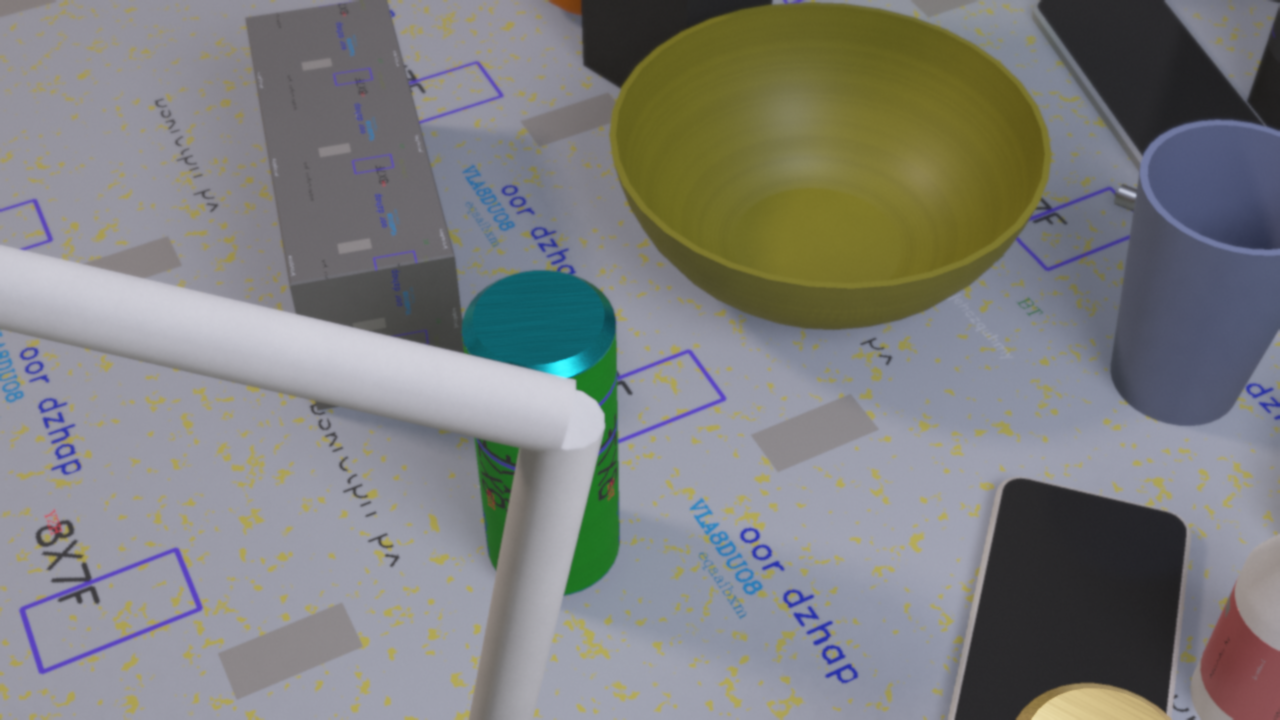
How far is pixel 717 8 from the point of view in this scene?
2.631ft

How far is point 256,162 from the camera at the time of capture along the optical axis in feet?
2.695

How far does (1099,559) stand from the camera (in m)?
0.649

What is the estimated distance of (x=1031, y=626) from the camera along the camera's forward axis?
62.8cm

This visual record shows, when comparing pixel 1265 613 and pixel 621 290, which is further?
pixel 621 290

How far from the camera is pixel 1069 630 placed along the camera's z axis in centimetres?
62.7

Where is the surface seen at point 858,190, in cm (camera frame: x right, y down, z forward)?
(10.6, -8.2, 80.0)

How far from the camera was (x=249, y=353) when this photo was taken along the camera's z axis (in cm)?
23.7

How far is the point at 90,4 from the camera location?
2.987ft

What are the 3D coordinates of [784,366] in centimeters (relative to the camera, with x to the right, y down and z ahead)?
(6.4, 0.3, 72.9)

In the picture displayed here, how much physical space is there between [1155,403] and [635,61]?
0.309 m

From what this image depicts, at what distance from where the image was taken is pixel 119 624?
639 mm

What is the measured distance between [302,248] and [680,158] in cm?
20.0

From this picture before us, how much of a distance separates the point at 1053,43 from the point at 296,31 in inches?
15.56

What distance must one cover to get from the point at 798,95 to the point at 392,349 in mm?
591

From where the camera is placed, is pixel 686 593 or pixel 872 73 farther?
pixel 872 73

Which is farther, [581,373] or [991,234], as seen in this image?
[991,234]

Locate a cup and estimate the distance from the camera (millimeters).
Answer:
(1197,282), 636 millimeters
